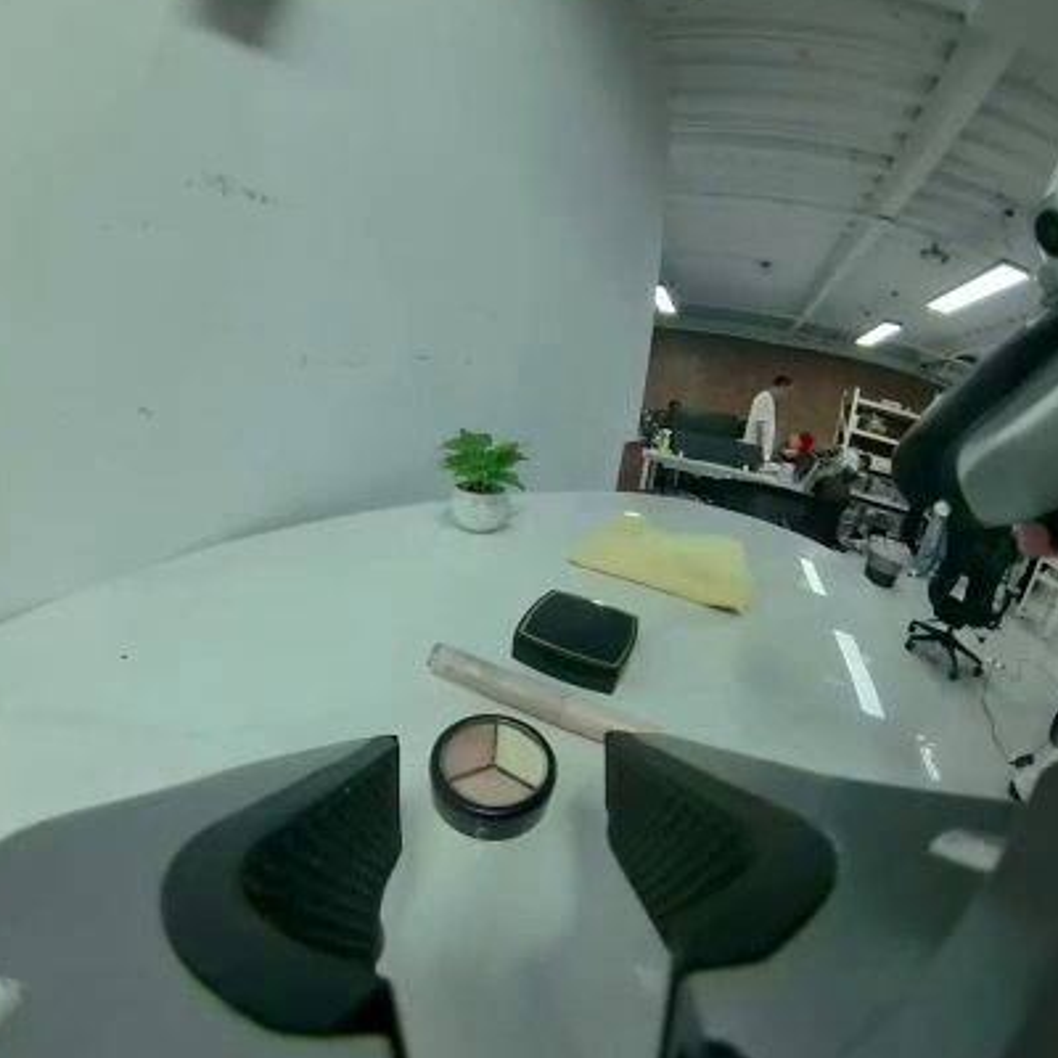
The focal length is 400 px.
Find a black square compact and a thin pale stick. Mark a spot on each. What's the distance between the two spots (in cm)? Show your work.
Black square compact: at (577, 638), depth ≈ 22.3 cm
Thin pale stick: at (525, 694), depth ≈ 19.2 cm
Difference across the image ≈ 3.8 cm
Depth difference = 22.3 − 19.2 = 3.1 cm
Distance = √(difference across the image² + depth difference²) = √(3.8² + 3.1²) = 4.9 cm
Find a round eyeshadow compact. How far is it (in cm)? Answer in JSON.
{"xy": [490, 776], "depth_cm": 14.1}
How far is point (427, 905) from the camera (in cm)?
10.3
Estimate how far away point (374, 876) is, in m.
0.071
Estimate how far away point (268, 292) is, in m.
0.293
